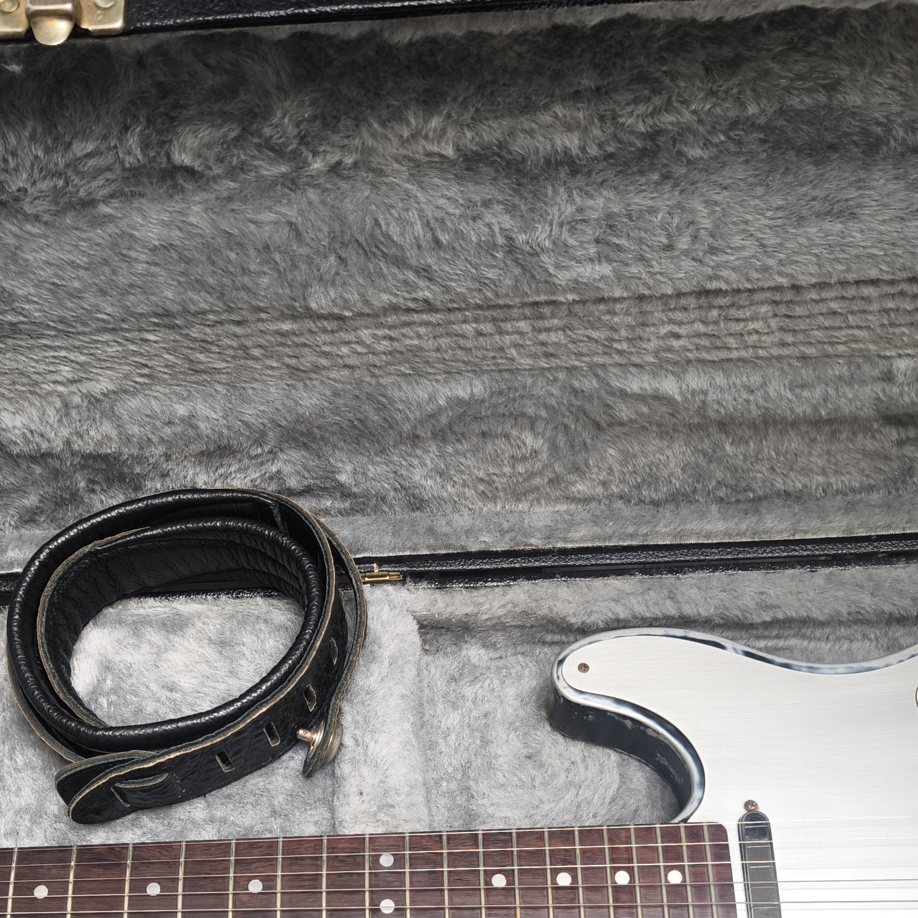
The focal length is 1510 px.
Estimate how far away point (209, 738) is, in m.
0.721
